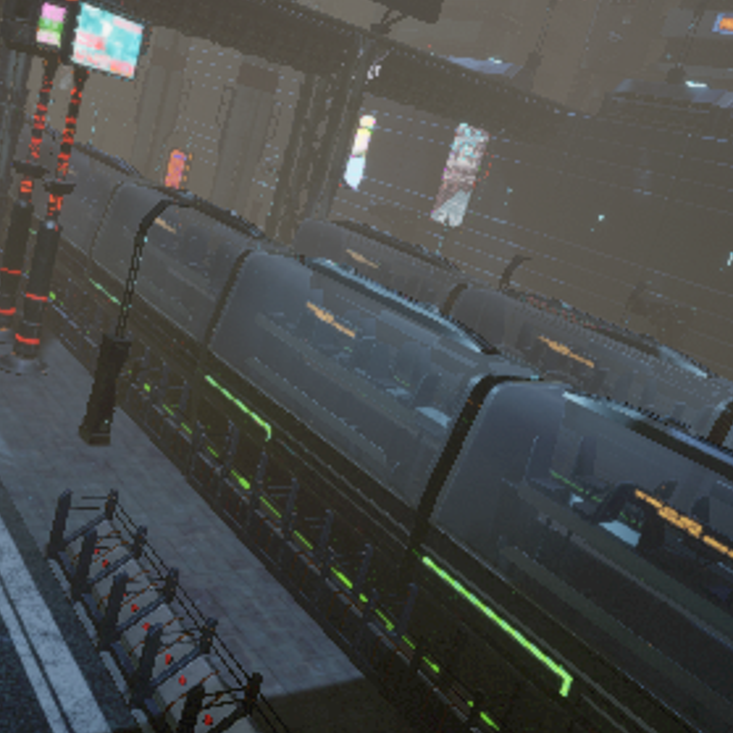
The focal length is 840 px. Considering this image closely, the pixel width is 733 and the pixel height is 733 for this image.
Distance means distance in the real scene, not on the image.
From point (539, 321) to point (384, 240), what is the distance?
17866mm

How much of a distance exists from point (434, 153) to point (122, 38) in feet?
103

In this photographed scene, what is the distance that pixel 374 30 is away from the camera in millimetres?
32745

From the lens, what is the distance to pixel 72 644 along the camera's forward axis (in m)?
12.0

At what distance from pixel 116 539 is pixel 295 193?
25374 millimetres

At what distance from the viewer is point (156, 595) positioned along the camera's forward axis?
12.5 m

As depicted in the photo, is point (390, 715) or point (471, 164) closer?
point (390, 715)

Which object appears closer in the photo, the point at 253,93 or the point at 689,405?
the point at 689,405

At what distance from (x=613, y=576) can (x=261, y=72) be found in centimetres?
3498

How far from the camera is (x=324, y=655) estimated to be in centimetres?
1374

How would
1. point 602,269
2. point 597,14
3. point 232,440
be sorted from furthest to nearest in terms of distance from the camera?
point 597,14 > point 602,269 > point 232,440

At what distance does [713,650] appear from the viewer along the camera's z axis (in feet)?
45.1

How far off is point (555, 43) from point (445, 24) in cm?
941

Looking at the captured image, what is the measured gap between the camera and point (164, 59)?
49.6 m

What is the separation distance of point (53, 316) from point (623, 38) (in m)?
42.1

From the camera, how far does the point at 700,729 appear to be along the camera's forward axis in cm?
1118

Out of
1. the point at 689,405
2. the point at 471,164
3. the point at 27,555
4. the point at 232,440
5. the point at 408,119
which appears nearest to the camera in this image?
the point at 27,555

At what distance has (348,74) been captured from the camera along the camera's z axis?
113ft

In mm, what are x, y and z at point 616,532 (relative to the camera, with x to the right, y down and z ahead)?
(3906, 2603, 14023)

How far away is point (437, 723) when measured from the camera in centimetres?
1242

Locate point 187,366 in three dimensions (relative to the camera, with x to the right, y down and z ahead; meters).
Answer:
(-4.67, -0.04, 21.32)

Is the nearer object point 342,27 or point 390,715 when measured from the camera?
point 390,715

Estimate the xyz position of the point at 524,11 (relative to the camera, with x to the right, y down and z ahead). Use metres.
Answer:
(11.80, -27.27, 64.58)
